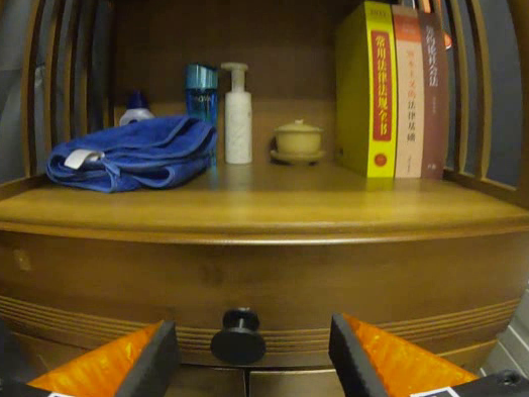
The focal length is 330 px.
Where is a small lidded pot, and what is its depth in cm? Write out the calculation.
Position in the image: (298, 141)
Edge pixels: (271, 142), (322, 142)
Size in the image = 322 - 271 = 51 px
Actual size: about 8.7 cm
Depth = focal length * actual size / size in the image = 330 * 8.7 / 51 = 56.3 cm
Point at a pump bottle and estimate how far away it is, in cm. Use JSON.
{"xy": [237, 114], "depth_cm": 55.6}
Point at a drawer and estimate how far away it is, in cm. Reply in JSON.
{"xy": [256, 284], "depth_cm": 24.8}
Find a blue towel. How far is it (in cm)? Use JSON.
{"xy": [133, 155], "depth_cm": 34.8}
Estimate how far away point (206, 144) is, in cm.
45.4
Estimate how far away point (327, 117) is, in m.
0.60
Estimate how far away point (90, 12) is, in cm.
44.3
